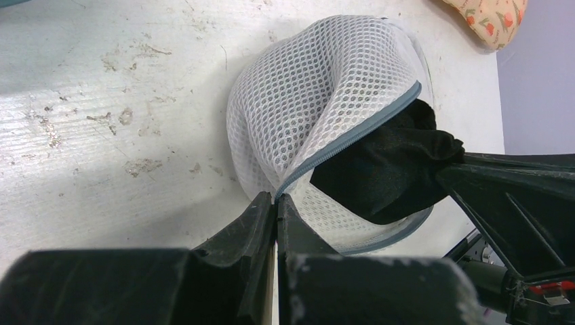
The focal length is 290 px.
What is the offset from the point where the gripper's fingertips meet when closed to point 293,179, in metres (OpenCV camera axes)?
(0.009, -0.010, -0.010)

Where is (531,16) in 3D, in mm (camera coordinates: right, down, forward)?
(445, -272, 527)

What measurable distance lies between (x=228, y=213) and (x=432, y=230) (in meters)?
0.313

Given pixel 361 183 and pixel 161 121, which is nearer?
pixel 361 183

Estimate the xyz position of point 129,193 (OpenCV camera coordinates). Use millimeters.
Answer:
(-98, 17, 182)

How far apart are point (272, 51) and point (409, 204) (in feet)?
0.402

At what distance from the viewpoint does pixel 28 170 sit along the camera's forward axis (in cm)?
15.4

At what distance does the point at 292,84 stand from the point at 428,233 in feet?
1.100

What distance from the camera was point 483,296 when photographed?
393 millimetres

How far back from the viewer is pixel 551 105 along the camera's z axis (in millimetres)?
536

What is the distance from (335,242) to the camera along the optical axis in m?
0.184

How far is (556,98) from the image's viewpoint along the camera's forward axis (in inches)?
20.81

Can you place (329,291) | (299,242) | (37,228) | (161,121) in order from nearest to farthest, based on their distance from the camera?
(329,291)
(299,242)
(37,228)
(161,121)

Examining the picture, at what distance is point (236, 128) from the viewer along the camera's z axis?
18.1 centimetres

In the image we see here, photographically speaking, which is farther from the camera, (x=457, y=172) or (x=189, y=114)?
(x=189, y=114)

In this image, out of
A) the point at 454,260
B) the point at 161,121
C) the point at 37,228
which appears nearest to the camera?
the point at 37,228

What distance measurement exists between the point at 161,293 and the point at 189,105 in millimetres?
190

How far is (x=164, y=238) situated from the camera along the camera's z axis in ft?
0.640

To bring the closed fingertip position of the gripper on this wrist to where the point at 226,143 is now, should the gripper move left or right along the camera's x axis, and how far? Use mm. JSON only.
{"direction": "left", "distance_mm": 40}

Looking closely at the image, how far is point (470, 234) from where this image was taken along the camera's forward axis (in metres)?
0.480

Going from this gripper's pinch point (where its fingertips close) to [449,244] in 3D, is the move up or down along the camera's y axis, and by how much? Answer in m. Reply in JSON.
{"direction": "down", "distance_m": 0.100}

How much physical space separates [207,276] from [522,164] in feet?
0.645

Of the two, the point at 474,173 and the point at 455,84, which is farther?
the point at 455,84

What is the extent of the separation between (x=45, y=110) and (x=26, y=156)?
0.088 ft

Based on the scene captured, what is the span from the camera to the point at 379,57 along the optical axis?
0.153 metres

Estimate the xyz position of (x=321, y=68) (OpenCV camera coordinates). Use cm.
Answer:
(2.0, -5.4, 16.1)

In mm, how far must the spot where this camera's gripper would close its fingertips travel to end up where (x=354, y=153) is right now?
54
